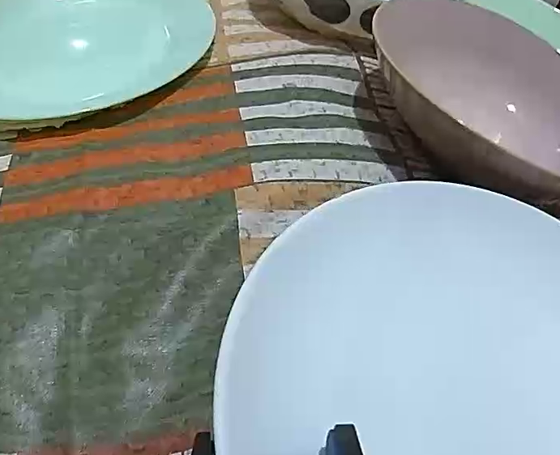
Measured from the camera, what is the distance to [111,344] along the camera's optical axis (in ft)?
0.550

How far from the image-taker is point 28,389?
15.4 centimetres

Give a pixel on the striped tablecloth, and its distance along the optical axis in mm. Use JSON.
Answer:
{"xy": [101, 312], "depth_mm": 175}

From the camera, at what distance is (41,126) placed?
0.783ft

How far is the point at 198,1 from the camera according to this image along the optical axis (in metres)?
0.320

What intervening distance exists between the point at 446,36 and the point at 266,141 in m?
0.142

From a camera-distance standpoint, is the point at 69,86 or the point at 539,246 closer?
the point at 539,246

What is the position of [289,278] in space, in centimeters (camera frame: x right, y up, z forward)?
(0.3, -1.5, 14.4)

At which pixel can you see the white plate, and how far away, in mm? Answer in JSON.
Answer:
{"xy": [466, 409], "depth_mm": 142}

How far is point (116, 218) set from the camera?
203mm

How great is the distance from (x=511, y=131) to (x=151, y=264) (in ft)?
0.743

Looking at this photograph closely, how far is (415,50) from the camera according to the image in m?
0.267

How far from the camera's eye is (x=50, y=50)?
28.7cm

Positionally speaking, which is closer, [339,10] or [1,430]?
[1,430]

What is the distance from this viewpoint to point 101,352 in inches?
6.52

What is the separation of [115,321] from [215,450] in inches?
3.41

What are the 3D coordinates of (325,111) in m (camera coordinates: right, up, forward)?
(0.023, 0.061, 0.256)

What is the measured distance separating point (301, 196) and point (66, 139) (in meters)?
0.124

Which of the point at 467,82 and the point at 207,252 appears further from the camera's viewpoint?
the point at 467,82
